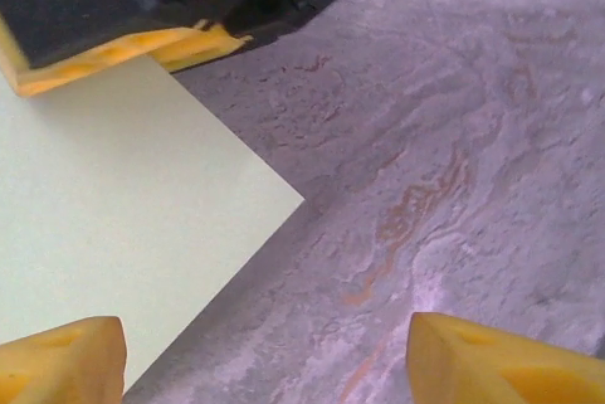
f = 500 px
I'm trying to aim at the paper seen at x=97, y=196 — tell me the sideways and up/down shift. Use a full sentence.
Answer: The sideways and vertical offset from the gripper's axis to the paper seen at x=97, y=196 is 4.7 centimeters to the left and 0.2 centimeters up.
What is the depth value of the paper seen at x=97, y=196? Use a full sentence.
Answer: Looking through the camera, the paper seen at x=97, y=196 is about 13.9 centimeters away.
